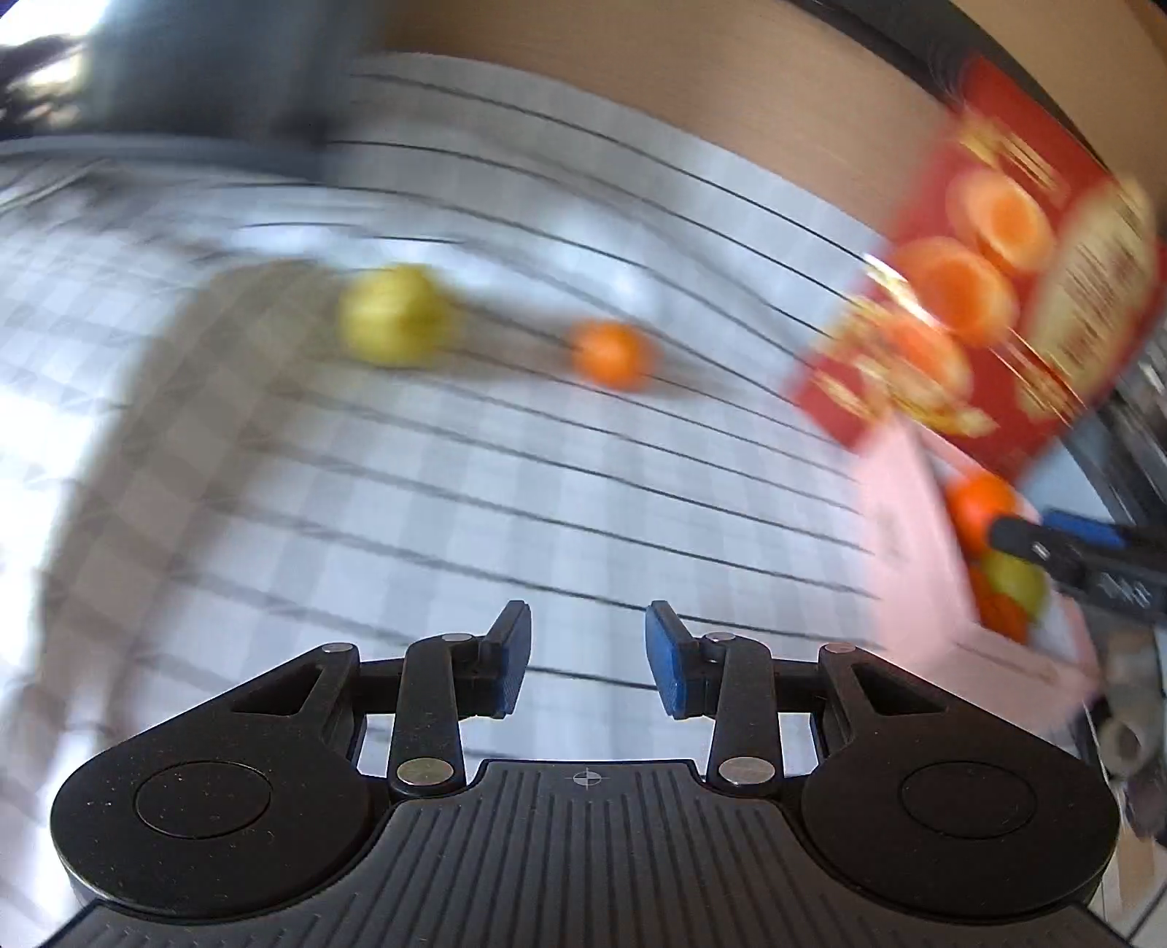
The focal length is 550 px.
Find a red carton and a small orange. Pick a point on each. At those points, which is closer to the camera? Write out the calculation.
Red carton: pixel (1014, 287), depth ~ 29.2 cm
Small orange: pixel (610, 354), depth ~ 32.9 cm
Depths: 29.2 < 32.9
Closer to the camera: red carton
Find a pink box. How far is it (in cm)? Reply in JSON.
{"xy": [930, 630], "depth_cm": 24.4}
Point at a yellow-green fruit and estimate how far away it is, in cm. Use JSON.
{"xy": [394, 311], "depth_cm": 25.7}
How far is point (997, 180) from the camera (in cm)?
26.2
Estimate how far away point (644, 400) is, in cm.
35.6
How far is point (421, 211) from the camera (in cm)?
32.8
